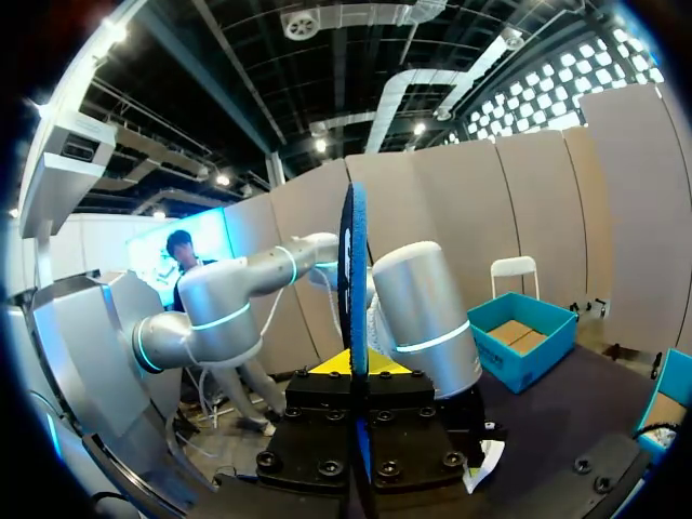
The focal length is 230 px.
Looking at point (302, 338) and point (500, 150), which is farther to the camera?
point (302, 338)

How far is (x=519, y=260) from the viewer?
5.355 ft

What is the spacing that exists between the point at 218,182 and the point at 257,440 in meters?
5.368

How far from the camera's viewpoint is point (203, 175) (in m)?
3.992

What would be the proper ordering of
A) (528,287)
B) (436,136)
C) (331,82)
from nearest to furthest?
(528,287) < (331,82) < (436,136)

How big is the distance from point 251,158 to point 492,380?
6071 millimetres

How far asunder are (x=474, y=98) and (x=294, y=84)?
4.053 metres

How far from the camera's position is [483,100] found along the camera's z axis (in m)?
3.634

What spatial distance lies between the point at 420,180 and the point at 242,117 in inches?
145.31

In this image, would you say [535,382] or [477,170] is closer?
[535,382]

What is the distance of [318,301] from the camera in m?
2.023

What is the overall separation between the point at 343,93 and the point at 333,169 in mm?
3365

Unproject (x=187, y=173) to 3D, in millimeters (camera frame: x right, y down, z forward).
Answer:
(-3930, -2089, 3721)

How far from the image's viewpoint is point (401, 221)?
1.792m

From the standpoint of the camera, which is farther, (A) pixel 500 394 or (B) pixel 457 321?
(A) pixel 500 394

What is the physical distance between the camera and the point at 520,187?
163.4cm

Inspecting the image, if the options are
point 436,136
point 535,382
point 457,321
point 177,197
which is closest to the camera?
point 457,321

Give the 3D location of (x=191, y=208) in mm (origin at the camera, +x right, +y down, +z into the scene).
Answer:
(-4065, -1386, 4228)

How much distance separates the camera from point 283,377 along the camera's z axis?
217.9 cm

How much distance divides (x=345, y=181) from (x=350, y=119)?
3858 mm

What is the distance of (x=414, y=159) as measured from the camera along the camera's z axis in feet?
5.872

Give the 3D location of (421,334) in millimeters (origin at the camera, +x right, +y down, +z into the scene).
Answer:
(65, 75, 235)

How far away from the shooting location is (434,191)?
1.827 m
